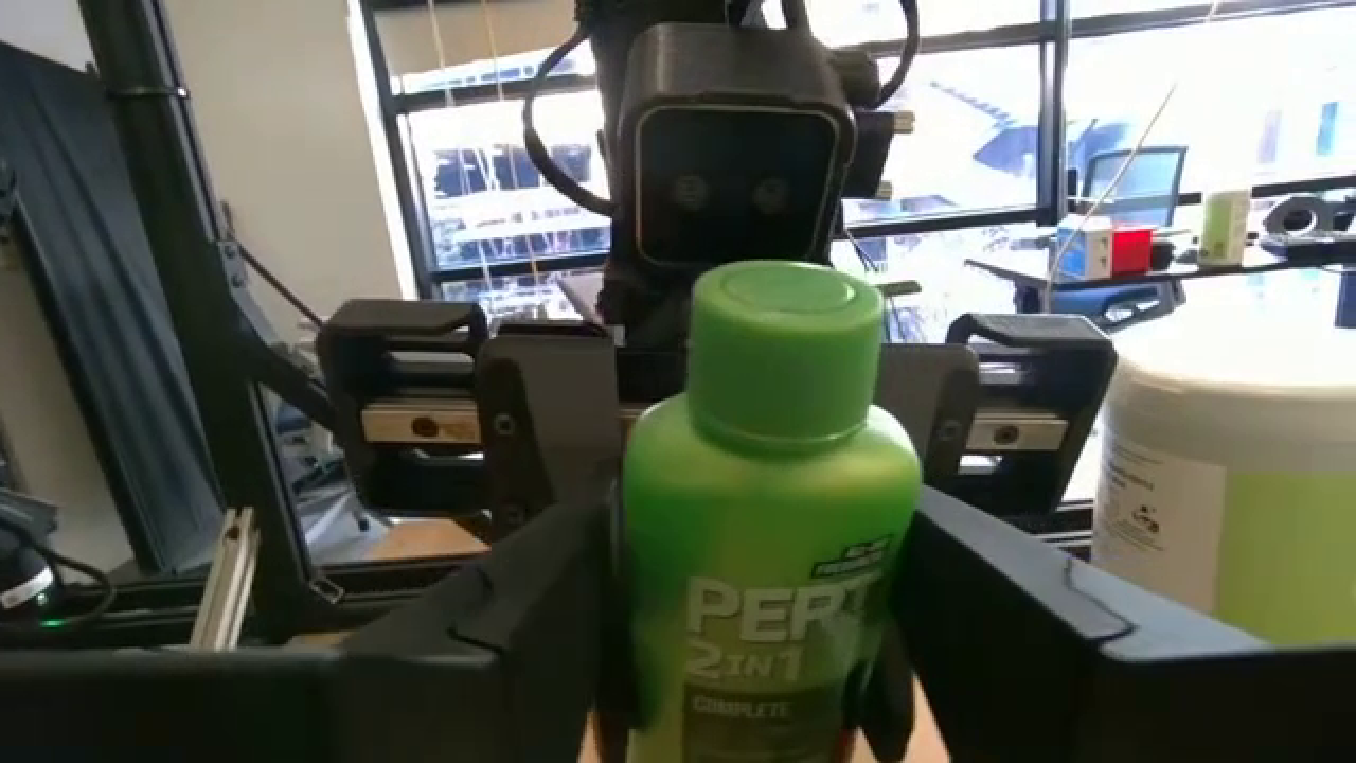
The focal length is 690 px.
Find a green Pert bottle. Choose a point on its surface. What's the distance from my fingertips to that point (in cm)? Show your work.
Where the fingertips would meet: pixel (758, 499), depth: about 10.9 cm
Green Pert bottle: pixel (770, 473), depth: about 7.7 cm
Forward = object depth - fingertip depth = 7.7 - 10.9 = -3.2 cm
Right of the fingertips: about -0.2 cm
Down from the fingertips: about -0.8 cm
Distance = sqrt(forward^2 + right^2 + down^2) = sqrt((-3.2)^2 + (-0.2)^2 + (-0.8)^2) = 3.3 cm
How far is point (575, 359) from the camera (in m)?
0.14
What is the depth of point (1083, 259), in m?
2.02
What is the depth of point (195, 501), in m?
2.23
